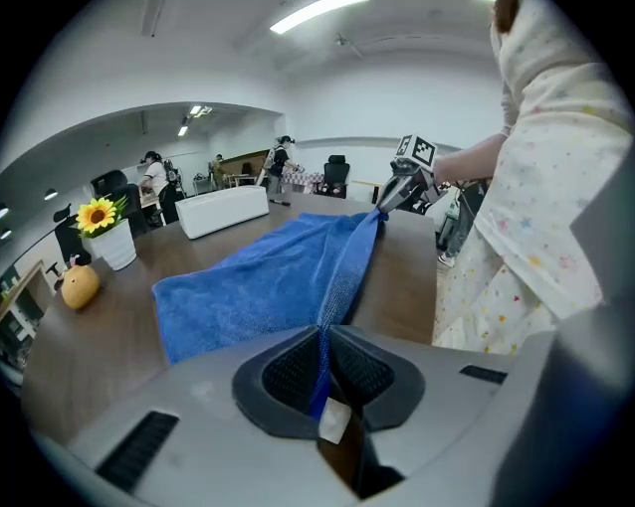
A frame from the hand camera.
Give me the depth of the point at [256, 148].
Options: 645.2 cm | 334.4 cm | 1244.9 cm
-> 334.4 cm
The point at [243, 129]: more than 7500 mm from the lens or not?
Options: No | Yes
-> No
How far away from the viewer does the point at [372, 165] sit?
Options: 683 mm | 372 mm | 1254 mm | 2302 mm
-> 2302 mm
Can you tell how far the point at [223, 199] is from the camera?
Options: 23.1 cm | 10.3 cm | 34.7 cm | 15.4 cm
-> 34.7 cm
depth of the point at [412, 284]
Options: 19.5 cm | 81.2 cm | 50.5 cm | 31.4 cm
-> 19.5 cm
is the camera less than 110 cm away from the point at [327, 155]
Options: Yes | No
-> No
